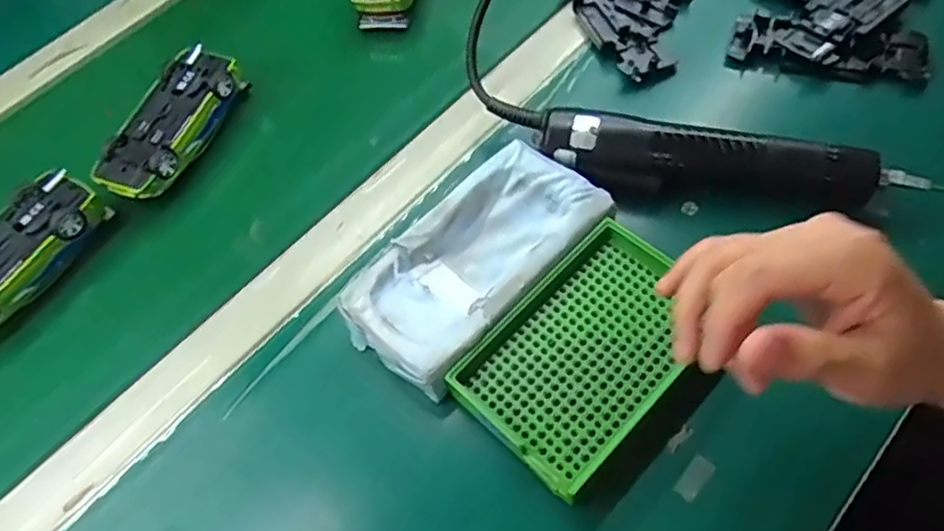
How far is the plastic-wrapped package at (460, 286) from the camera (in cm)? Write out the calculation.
Endpoints: (563, 165), (382, 364)
Physical size ~ 16.4 cm
Size in the image = sqrt((563 - 382)**2 + (364 - 165)**2) = 269 px
Focal length ~ 670 px
Depth = focal length * physical size / size in the image = 670 * 16.4 / 269 = 40.8 cm
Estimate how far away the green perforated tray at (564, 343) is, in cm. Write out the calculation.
Endpoints: (671, 259), (500, 441)
Physical size ~ 13.8 cm
Size in the image = sqrt((671 - 500)**2 + (441 - 259)**2) = 250 px
Depth = focal length * physical size / size in the image = 670 * 13.8 / 250 = 37.0 cm
